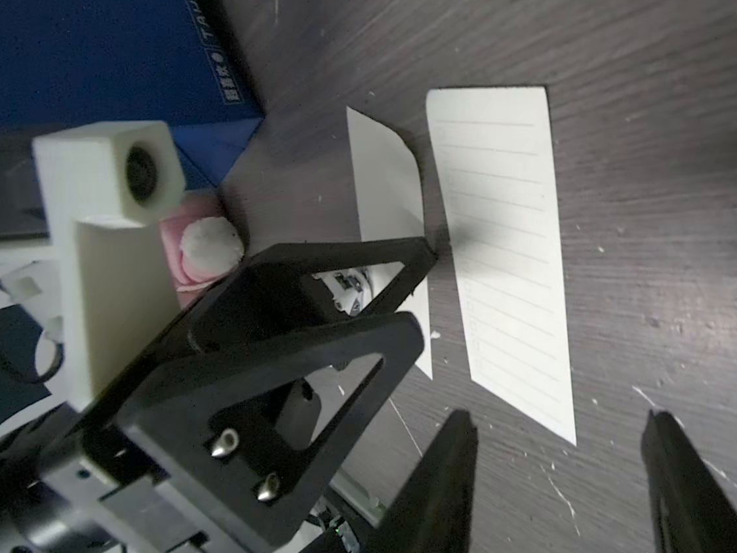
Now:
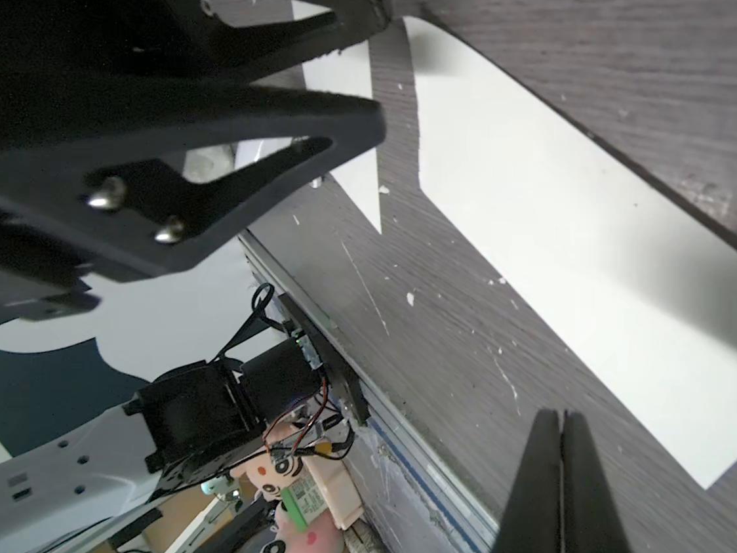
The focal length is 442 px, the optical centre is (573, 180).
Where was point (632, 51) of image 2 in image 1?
[619, 188]
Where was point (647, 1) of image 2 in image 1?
[622, 157]
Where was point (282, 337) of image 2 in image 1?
[318, 531]
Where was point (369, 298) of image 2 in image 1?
[418, 453]
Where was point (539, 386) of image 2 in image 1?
[593, 491]
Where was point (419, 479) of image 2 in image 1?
out of view
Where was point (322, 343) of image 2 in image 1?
[361, 526]
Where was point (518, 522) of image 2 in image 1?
on the gripper
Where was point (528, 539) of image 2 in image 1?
on the gripper
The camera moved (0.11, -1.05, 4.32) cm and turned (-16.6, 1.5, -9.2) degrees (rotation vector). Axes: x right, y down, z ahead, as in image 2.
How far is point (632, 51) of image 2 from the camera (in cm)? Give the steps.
In image 1: (619, 188)
Lens distortion: small, but non-square pixels can throw off triangulation
Estimated depth ≈ 9.2 cm
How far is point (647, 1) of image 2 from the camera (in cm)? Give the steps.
In image 1: (622, 157)
Lens distortion: small, but non-square pixels can throw off triangulation
Estimated depth ≈ 8.6 cm
